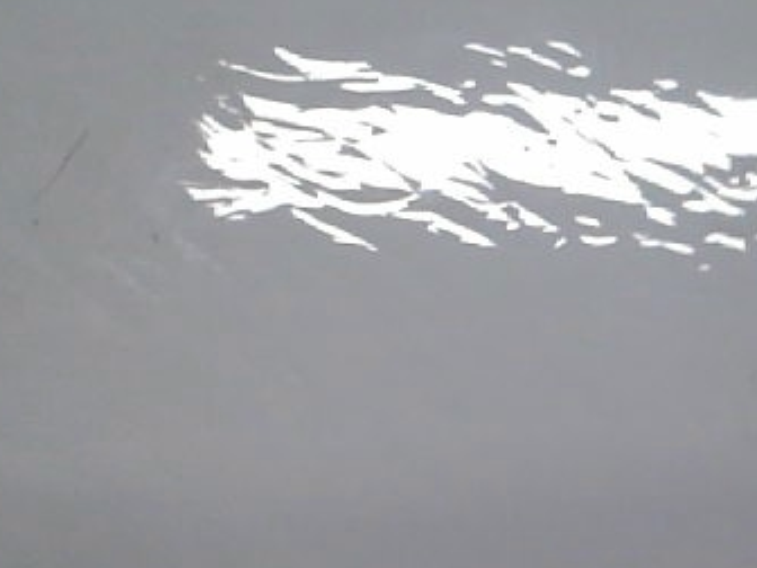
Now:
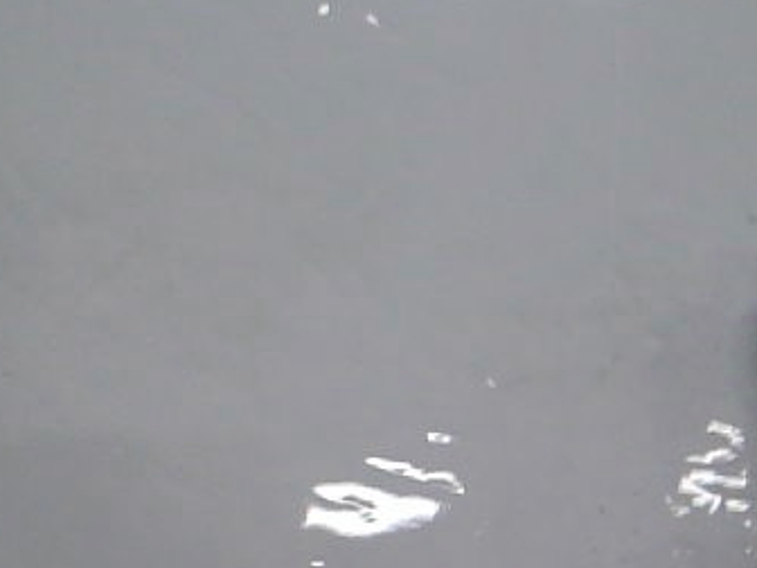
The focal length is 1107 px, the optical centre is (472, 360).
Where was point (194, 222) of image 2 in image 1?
[421, 76]
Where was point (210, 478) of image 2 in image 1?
[455, 318]
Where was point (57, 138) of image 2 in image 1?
[293, 2]
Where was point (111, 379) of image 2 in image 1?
[353, 219]
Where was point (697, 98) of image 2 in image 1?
out of view
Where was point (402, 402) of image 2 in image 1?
[638, 250]
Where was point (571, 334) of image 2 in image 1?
out of view
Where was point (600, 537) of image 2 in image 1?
out of view
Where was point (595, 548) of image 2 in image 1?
out of view
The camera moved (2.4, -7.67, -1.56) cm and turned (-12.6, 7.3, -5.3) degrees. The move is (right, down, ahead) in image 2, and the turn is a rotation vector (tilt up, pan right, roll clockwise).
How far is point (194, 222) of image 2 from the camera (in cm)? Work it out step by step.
Same point in image 1: (421, 76)
Lens distortion: small
Without the rotation = (421, 76) rotated by (12.6, -7.3, 5.3) degrees = (308, -221)
Shift in y = -221 - 222 = -443 px
Pixels from centre = -221 - 360 = -581 px
Depth = (focal length · move down - pixels from centre · move ahead) / shift = (1107 · (-7.67) - (-581) · (-1.56)) / (-443) = (-8490.69 - 906.36) / (-443) = -9397.05 / (-443) = 21.2 cm
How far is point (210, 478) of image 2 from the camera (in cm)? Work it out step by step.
Same point in image 1: (455, 318)
Lens distortion: small
Without the rotation = (455, 318) rotated by (12.6, -7.3, 5.3) degrees = (325, 58)
Shift in y = 58 - 478 = -420 px
Pixels from centre = 58 - 360 = -302 px
Depth = (focal length · move down - pixels from centre · move ahead) / shift = (1107 · (-7.67) - (-302) · (-1.56)) / (-420) = (-8490.69 - 471.12) / (-420) = -8961.81 / (-420) = 21.3 cm
